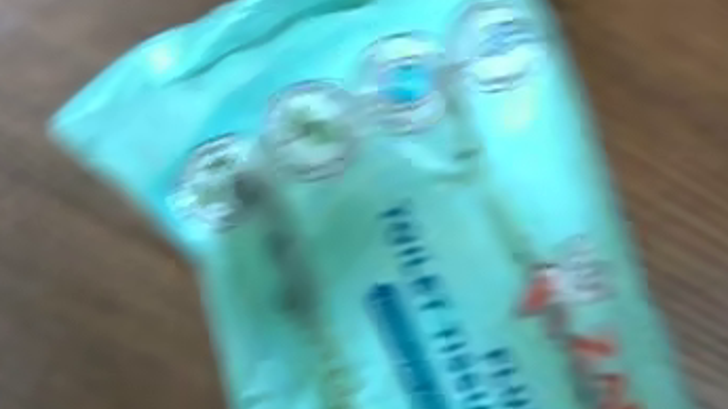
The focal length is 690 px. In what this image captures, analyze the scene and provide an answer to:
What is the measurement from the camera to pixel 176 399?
0.131 m

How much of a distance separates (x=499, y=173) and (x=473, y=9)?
0.082ft

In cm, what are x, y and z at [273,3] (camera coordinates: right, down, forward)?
(-1.4, -3.0, 10.7)

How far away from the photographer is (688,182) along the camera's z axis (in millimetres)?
135

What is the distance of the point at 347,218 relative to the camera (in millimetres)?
105

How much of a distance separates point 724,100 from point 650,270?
36 millimetres

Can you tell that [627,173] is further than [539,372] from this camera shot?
Yes

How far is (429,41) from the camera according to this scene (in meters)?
0.105

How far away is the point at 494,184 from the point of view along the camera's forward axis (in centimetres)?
10.6

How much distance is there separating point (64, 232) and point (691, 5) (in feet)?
0.417

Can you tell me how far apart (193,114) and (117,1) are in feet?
0.120

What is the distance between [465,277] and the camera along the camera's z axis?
4.18 inches

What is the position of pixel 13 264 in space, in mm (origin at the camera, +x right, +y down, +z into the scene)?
(-66, 11, 129)

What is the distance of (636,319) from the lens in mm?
111

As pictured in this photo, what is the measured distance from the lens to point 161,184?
0.352 feet

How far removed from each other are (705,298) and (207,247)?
0.099m

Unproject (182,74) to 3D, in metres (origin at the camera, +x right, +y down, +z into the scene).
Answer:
(-0.028, -0.020, 0.108)

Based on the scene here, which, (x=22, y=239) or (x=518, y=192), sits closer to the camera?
(x=518, y=192)

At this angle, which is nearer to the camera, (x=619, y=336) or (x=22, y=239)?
(x=619, y=336)

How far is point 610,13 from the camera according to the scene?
0.437 feet

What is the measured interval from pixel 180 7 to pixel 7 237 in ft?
0.176
